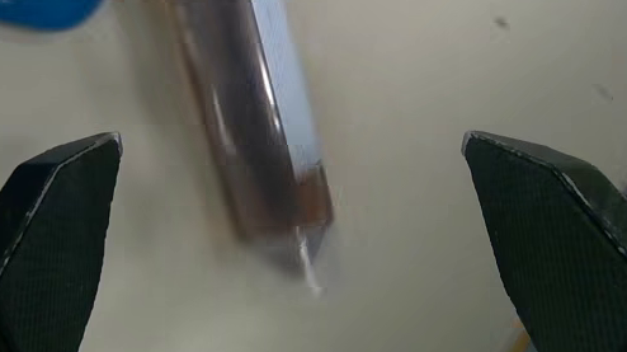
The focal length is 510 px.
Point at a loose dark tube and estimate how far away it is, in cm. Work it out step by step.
Pixel: (239, 92)
Opposite edges: (191, 81), (296, 56)
Apparent size = sqrt((296 - 191)^2 + (81 - 56)^2) = 108 px
True size ≈ 2.8 cm
Depth = focal length * true size / apparent size = 510 * 2.8 / 108 = 13.2 cm
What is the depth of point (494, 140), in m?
0.090
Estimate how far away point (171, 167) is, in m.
0.147
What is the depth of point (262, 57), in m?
0.126
